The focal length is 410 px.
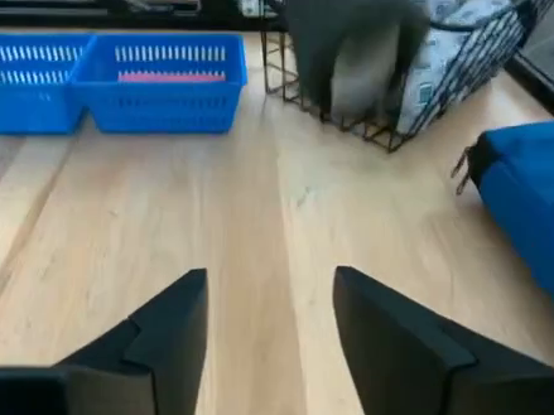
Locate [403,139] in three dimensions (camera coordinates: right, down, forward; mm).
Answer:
(119, -65, 402)

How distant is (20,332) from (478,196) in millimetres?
355

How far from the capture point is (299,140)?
15.49 inches

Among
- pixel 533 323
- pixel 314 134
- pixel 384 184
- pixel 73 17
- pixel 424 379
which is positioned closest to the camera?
pixel 424 379

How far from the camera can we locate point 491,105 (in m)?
0.477

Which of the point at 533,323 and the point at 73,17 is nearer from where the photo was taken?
the point at 533,323

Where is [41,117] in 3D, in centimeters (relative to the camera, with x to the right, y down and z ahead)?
(-21.5, -8.2, 34.6)

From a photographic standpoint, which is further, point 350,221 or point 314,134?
point 314,134

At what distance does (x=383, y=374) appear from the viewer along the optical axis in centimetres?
7.9

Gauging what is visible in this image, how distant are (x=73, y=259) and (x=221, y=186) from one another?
12.9 cm

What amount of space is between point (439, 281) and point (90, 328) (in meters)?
0.227

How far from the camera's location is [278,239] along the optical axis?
297mm

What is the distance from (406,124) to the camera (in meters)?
0.372

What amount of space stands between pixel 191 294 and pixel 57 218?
254 mm

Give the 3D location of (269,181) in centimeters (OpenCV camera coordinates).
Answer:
(-0.7, -2.2, 34.5)

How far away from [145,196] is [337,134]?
0.198m

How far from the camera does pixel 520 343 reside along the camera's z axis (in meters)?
0.255

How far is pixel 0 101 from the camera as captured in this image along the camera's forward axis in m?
0.328

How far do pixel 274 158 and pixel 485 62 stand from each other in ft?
0.802

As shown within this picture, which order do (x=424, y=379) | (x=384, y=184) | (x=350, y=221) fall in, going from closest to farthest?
(x=424, y=379)
(x=350, y=221)
(x=384, y=184)

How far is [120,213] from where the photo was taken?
300 mm

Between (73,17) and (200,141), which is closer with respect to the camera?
(200,141)

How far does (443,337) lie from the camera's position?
0.069 meters
